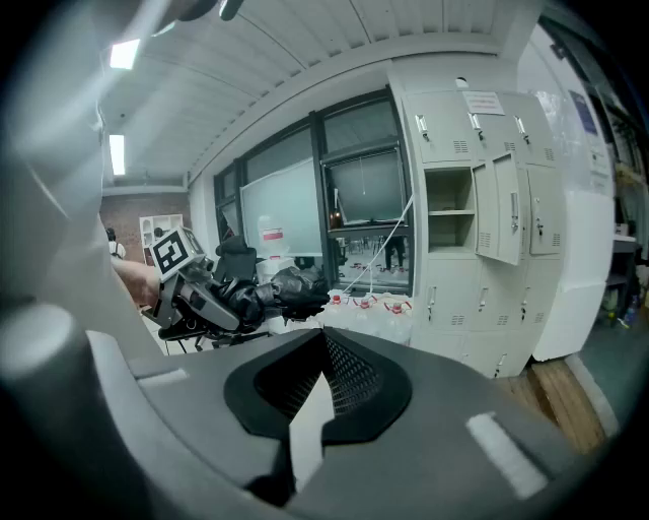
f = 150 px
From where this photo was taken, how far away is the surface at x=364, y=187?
1.49 m.
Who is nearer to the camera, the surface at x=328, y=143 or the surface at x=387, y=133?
The surface at x=387, y=133.
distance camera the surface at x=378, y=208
1.49 m.
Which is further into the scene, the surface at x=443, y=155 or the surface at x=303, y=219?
The surface at x=303, y=219.
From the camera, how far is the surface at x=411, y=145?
0.66 m.
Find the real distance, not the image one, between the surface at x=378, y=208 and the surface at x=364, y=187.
0.27 m.
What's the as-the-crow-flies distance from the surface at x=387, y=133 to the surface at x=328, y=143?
0.68 m.
